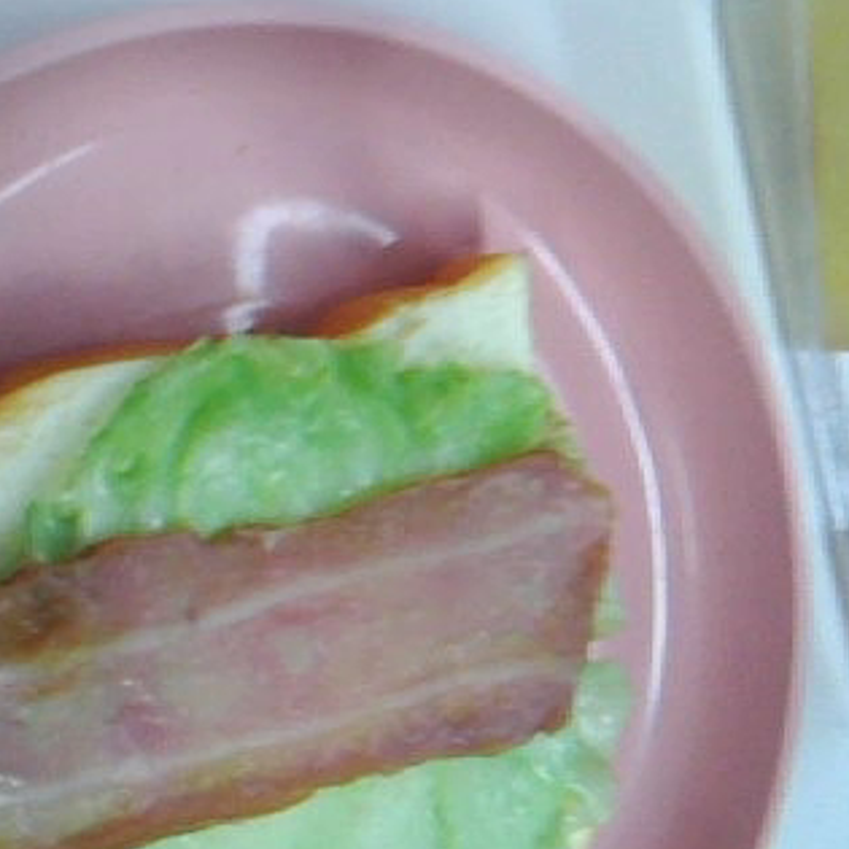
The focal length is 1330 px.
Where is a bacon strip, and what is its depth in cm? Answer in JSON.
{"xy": [163, 683], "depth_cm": 19.5}
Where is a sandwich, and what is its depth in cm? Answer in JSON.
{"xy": [216, 710], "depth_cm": 20.0}
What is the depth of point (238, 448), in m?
0.20
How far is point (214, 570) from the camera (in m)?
0.20
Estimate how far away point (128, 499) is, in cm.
19.4
